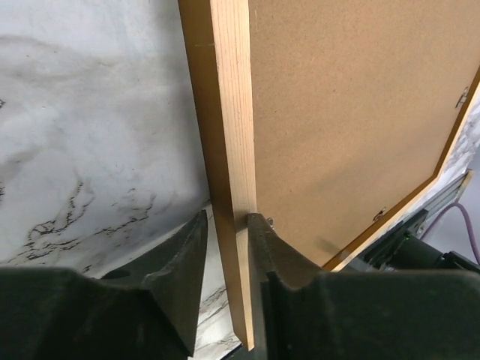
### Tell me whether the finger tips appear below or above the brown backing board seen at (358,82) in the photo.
Below

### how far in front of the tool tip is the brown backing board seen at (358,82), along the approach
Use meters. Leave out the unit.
0.078

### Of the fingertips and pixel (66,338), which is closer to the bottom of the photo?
Pixel (66,338)

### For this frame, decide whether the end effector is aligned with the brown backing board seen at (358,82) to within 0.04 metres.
No

